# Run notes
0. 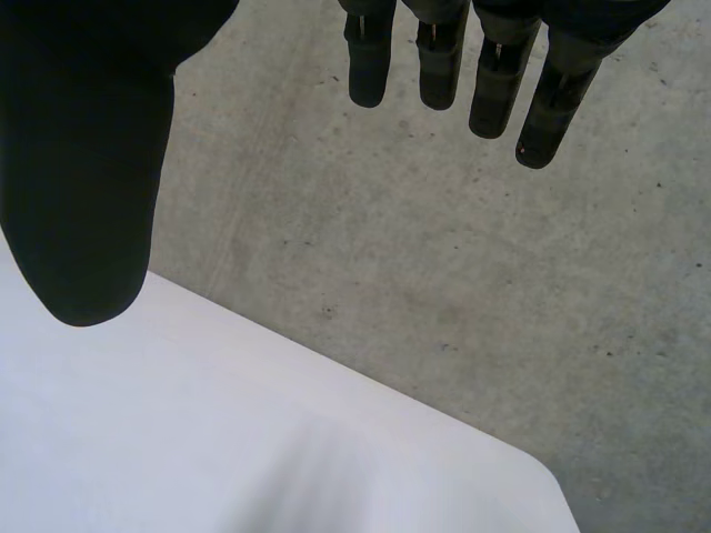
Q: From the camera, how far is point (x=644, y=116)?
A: 24.1 inches
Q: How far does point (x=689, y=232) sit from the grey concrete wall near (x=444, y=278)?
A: 14.0 inches
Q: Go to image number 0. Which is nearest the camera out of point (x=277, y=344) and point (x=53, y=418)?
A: point (x=53, y=418)
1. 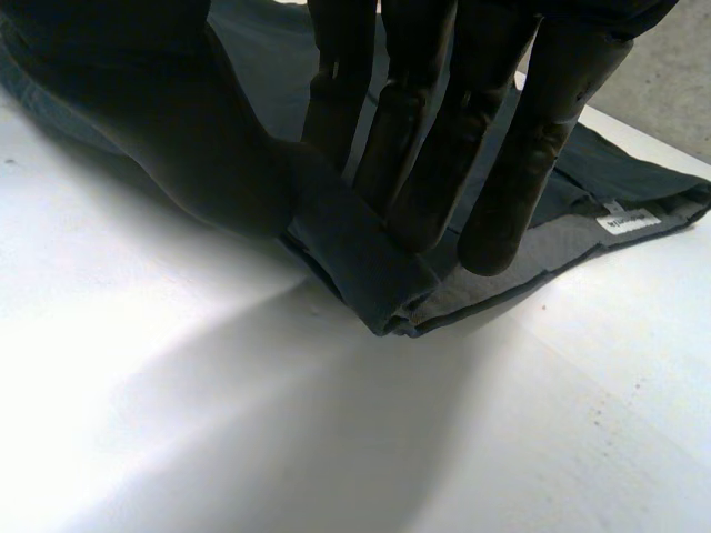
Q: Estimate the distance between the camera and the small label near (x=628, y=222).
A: 11.4 inches
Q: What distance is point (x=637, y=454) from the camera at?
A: 6.2 inches
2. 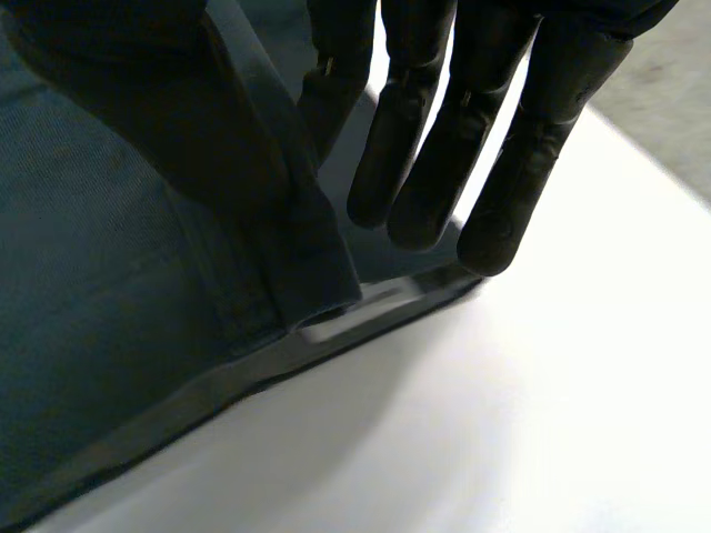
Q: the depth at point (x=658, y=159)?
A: 22.3 inches
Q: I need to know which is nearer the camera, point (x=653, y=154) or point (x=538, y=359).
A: point (x=538, y=359)
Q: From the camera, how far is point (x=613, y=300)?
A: 12.8 inches
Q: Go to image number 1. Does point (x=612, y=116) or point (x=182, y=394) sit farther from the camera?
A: point (x=612, y=116)
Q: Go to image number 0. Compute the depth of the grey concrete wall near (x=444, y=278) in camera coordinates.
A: 27.6 inches
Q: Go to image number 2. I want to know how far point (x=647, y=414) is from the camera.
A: 10.6 inches
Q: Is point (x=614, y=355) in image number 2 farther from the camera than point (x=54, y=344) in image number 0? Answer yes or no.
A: no
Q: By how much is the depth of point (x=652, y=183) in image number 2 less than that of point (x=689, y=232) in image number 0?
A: 4.8 inches
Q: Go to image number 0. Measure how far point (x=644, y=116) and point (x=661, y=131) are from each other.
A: 1.3 inches
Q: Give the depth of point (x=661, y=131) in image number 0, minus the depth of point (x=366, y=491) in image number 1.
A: 19.2 inches
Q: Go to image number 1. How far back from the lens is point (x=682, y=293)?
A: 9.9 inches
